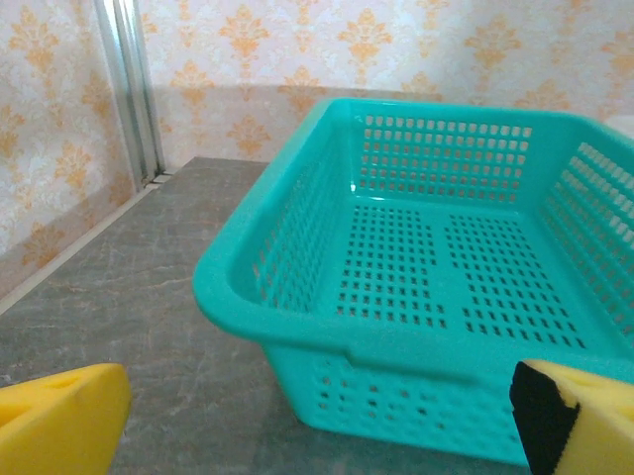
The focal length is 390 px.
<question>What distance separates the teal basket at x=419, y=247 from the camera?</question>
<answer>13.8 inches</answer>
<question>In which direction and by how much should the end effector translate sideways to align with the teal basket at x=419, y=247?</question>
<answer>3.6 inches to the right</answer>
